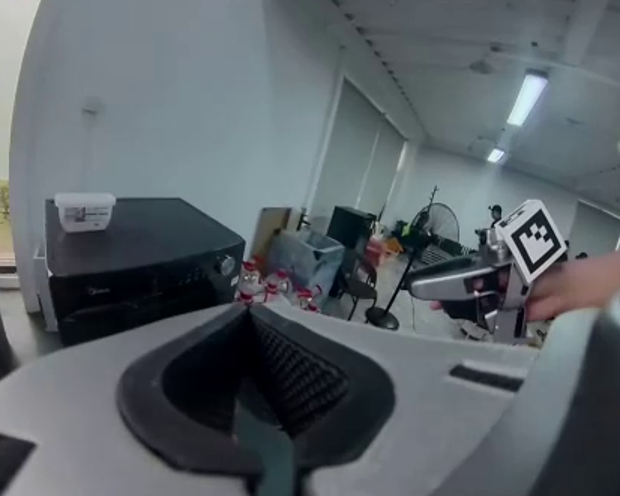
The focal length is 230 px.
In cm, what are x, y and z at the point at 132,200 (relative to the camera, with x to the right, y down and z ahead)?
(-71.2, -16.5, 72.2)

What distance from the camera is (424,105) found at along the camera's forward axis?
11.100 feet

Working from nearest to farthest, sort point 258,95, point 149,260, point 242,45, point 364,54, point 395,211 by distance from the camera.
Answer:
point 149,260, point 242,45, point 258,95, point 364,54, point 395,211

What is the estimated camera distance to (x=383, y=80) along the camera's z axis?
257.6cm

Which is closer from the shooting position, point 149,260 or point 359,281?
point 149,260

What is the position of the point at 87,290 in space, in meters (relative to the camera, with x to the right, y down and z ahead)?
(-0.461, 0.125, 0.349)

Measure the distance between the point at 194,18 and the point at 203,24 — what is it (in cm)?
6.5

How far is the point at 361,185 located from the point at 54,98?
3794 mm

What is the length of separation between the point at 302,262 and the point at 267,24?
1.844 metres

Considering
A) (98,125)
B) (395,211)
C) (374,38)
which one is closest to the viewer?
(98,125)

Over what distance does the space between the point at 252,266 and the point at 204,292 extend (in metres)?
0.842

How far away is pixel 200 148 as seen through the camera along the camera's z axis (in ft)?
3.810

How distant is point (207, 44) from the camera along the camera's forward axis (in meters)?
0.855

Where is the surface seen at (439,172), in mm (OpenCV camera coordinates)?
(3146, -1631, 5133)

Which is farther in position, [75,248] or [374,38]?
[374,38]

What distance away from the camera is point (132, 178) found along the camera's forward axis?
0.917 m

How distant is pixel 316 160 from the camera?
85.50 inches

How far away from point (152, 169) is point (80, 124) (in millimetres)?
456

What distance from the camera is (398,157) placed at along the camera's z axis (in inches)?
194.69

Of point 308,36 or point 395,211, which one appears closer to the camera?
point 308,36

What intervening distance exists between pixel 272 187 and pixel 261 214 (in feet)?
0.817

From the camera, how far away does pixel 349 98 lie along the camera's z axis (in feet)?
7.867

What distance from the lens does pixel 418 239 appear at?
248.5 centimetres
